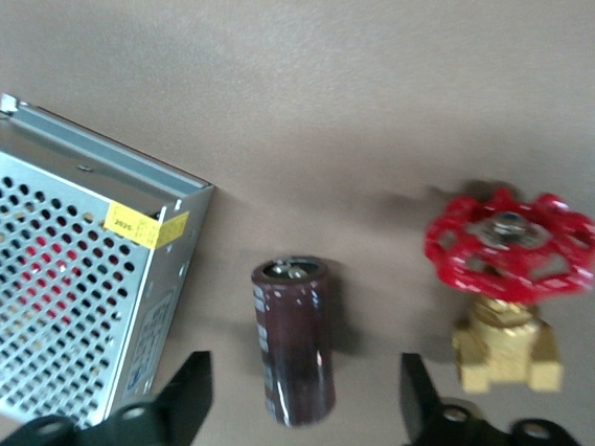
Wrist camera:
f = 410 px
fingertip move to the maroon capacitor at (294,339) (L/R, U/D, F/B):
Left: 0.3cm, then up: 2.2cm, then back: 1.0cm
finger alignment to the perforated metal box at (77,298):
Left: 8.1cm, then up: 3.9cm
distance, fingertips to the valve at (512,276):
9.4cm
